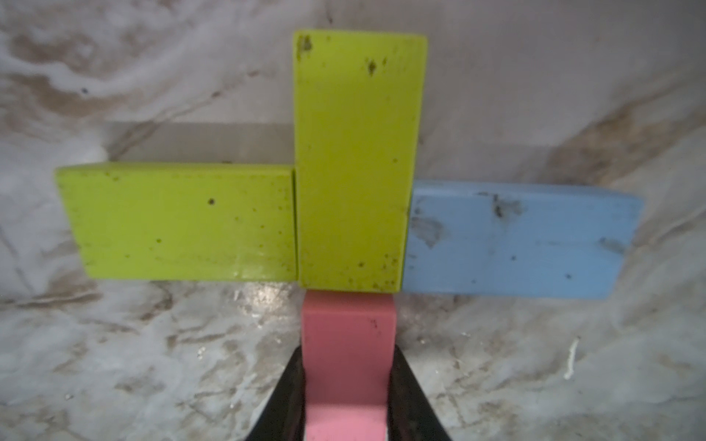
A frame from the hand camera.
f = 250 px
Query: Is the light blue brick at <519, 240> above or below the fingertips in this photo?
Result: above
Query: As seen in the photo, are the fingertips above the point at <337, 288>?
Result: no
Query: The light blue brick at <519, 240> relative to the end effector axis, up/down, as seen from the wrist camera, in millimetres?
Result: 53 mm up
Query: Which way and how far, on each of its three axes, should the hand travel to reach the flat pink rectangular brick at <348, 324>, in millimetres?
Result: 1 mm to the left, 30 mm up, 11 mm back
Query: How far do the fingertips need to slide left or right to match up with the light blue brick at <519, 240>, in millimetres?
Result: 45 mm to the right
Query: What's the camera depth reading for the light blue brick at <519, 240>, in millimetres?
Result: 66 mm
